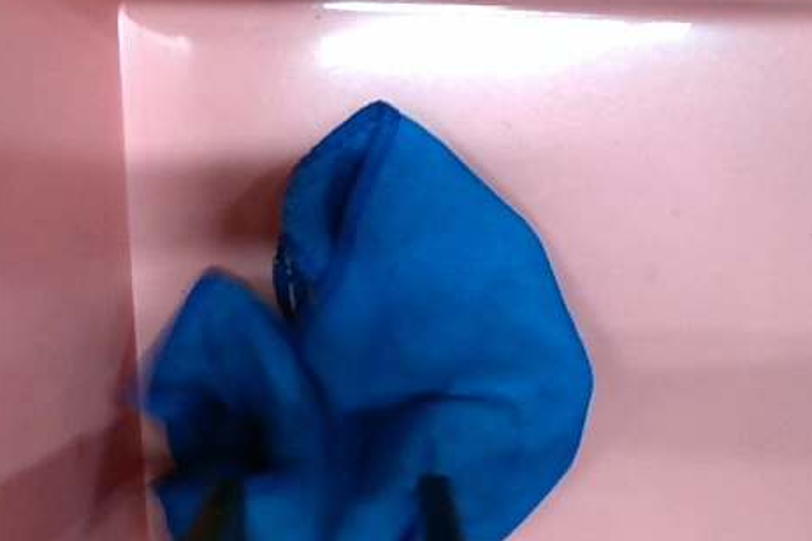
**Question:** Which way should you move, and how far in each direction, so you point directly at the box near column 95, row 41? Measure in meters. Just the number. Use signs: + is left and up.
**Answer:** (0.068, 0.119)

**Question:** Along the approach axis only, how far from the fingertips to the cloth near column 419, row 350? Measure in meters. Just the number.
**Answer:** 0.047

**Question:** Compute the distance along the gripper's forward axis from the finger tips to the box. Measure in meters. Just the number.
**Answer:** 0.042

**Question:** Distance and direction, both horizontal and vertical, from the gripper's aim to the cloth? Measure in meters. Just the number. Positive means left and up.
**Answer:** (-0.025, 0.028)

